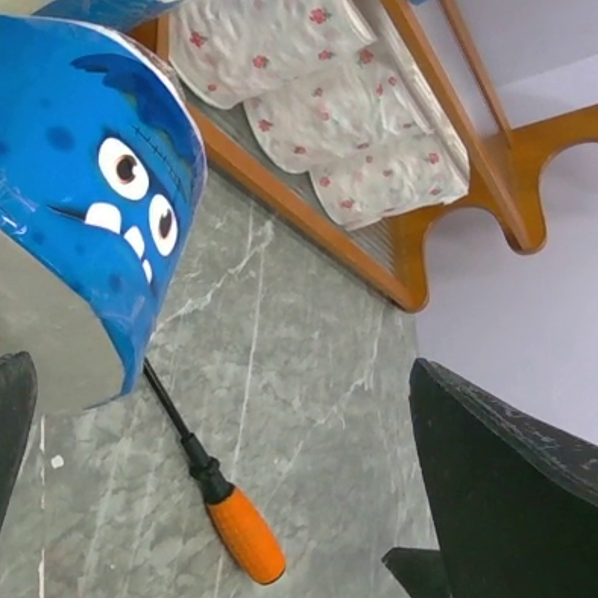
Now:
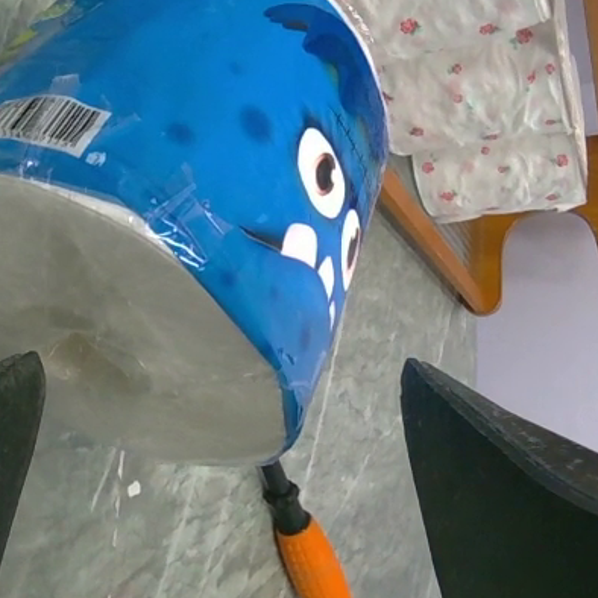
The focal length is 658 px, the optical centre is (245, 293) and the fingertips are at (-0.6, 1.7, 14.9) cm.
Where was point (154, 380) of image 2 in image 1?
[16, 330]
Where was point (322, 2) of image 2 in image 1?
[122, 50]
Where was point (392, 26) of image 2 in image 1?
[246, 63]
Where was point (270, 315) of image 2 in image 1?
[78, 263]
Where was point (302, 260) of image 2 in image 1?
[106, 227]
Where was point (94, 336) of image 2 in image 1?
out of view
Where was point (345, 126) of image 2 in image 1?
[144, 135]
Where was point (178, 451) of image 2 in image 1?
[55, 393]
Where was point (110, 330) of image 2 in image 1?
out of view
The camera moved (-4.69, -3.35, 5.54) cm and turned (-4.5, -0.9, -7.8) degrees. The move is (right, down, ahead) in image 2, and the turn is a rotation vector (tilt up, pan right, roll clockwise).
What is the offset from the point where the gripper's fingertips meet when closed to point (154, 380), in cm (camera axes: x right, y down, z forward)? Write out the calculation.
Match in image 1: (16, 330)
Lens distortion: small
Corrected for the turn = (16, 330) rotated by (4.5, 0.9, 7.8) degrees = (28, 248)
Parallax in y = 248 − 380 = -132 px
Pixels from centre = 248 − 293 = -45 px
Depth = (focal length × move down − pixels from centre × move ahead) ÷ parallax = (658 × (-3.35) − (-45) × 5.54) ÷ (-132) = (-2204.3 − (-249.3)) ÷ (-132) = -1955 ÷ (-132) = 14.8 cm
Right of the camera = (x − centre x) × depth ÷ focal length = (154 − 245) × 14.8 ÷ 658 = -2.0 cm
Down from the camera = (y − centre y) × depth ÷ focal length = (380 − 293) × 14.8 ÷ 658 = 2.0 cm
From the fingertips = (right, down, depth) − fingertips = (-2.0, 2.0, 14.8) − (-0.6, 1.7, 14.9) = (-1.4, 0.3, -0.1) cm
If I closed now, would that point be between the fingertips? yes
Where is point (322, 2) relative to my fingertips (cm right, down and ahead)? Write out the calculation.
Match in image 1: (122, 50)
Lens distortion: small
Corrected for the turn = (122, 50) rotated by (4.5, 0.9, 7.8) degrees = (167, -24)
Parallax in x = 167 − 322 = -155 px
Pixels from centre = 167 − 245 = -78 px
Depth = (focal length × move right − pixels from centre × move ahead) ÷ parallax = (658 × (-4.69) − (-78) × 5.54) ÷ (-155) = (-3086.02 − (-432.12)) ÷ (-155) = -2653.9 ÷ (-155) = 17.1 cm
Right of the camera = (x − centre x) × depth ÷ focal length = (322 − 245) × 17.1 ÷ 658 = 2.0 cm
Down from the camera = (y − centre y) × depth ÷ focal length = (2 − 293) × 17.1 ÷ 658 = -7.6 cm
From the fingertips = (right, down, depth) − fingertips = (2.0, -7.6, 17.1) − (-0.6, 1.7, 14.9) = (2.6, -9.3, 2.2) cm
If I closed now, would that point be between the fingertips? no
